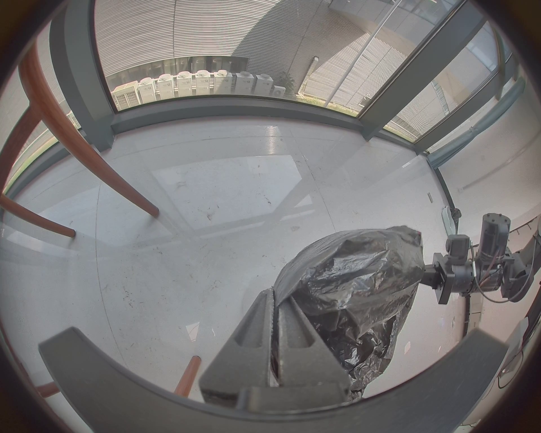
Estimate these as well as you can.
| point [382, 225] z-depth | 0.661 metres |
